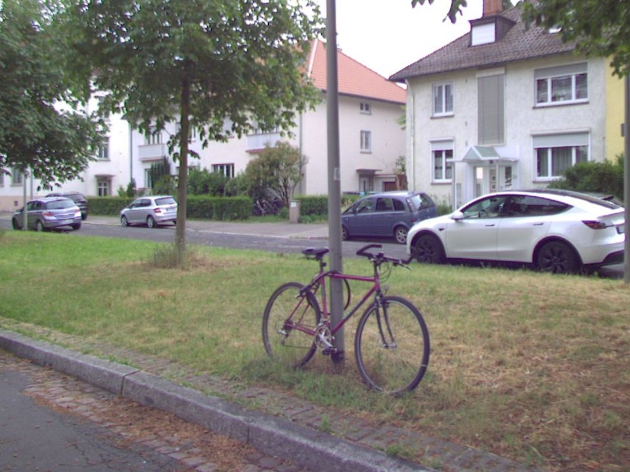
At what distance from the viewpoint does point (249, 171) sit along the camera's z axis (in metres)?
34.3

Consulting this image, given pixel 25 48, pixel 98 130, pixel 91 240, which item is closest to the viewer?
pixel 91 240

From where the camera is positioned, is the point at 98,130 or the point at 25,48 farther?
the point at 98,130

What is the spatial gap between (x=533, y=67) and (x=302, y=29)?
58.0 ft

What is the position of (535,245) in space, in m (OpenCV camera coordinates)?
(4.17, 0.16, 12.33)

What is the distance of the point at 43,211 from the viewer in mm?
27752

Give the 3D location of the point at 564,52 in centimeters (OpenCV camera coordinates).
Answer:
(989, -704, 2519)

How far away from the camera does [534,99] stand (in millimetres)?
26228

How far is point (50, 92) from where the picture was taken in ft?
67.4

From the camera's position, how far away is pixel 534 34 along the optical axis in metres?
26.9

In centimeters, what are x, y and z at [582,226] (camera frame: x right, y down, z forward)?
(478, -17, 1161)

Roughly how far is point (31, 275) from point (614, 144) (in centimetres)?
2120

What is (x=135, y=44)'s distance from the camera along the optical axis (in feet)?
40.3

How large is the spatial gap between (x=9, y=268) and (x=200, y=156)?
32421 millimetres

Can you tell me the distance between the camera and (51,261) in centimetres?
1116

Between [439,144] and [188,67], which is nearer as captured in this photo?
[188,67]

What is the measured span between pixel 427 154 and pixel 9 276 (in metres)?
23.0

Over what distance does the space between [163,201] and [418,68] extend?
13.4 m

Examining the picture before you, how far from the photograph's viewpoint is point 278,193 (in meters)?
35.1

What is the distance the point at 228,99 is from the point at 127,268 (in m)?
4.52

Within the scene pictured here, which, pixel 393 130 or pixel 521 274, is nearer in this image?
pixel 521 274

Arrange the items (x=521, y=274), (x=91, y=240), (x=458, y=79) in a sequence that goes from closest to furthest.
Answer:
(x=521, y=274), (x=91, y=240), (x=458, y=79)

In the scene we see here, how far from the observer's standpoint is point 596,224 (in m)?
11.5
